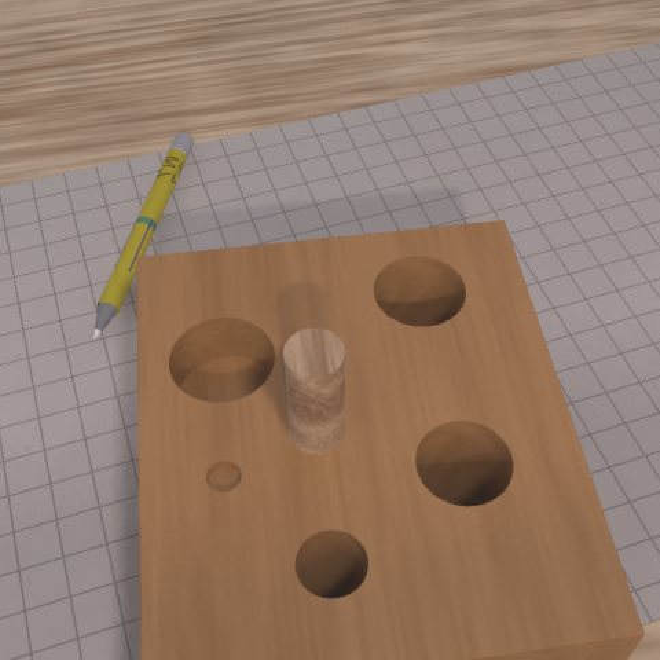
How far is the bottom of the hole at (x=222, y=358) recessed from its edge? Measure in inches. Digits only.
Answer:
0.9
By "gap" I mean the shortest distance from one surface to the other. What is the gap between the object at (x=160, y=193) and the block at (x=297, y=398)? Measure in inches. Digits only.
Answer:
1.2
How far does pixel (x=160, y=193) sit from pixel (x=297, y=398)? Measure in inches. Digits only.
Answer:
8.1
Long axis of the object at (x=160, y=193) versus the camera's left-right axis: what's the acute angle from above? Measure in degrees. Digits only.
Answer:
78
